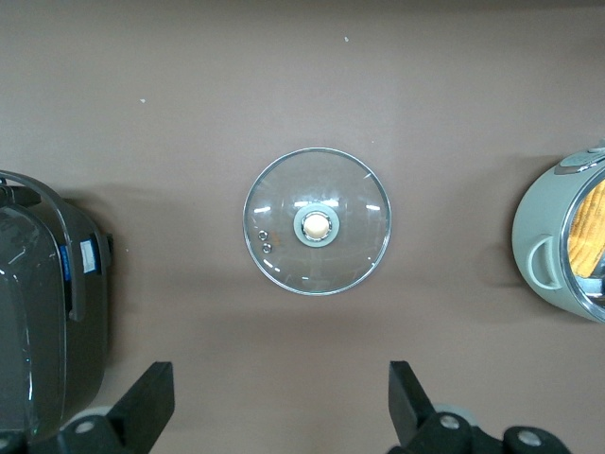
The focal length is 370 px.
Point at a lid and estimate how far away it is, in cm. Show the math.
Location: (318, 208)
Opposite edges: (317, 148), (317, 294)
Size in pixels = 294 − 148 = 146 px
Real size ≈ 23.9 cm
Distance from the camera = focal length × real size / size in pixels = 370 × 23.9 / 146 = 60.6 cm
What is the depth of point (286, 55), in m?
0.582
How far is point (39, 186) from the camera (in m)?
0.481
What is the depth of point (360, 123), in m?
0.588
